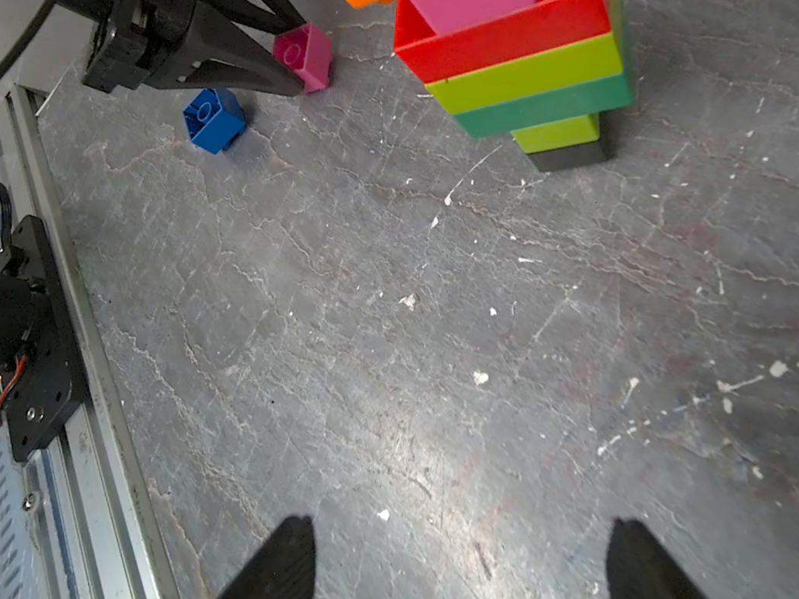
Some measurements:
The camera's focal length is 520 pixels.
Input: Determine if the end effector, advanced 56 centimetres along its pointing direction, would still be short of the blue lego brick at pixel (215, 122). Yes or no?
Output: No
Input: Is the green block at pixel (568, 132) on the gripper's right or left side?
Output: right
Input: Left/right offset of the blue lego brick at pixel (215, 122) with respect to the end effector, in centimeters? Number only. Count right as positive.
Output: -16.9
Input: In the wrist camera image, does the gripper need to move up or down to point straight at the green block at pixel (568, 132)?
Output: up
Input: By how much should the gripper move forward to bring its tips level with the green block at pixel (568, 132), in centimeters? Number only.
Output: 14.5
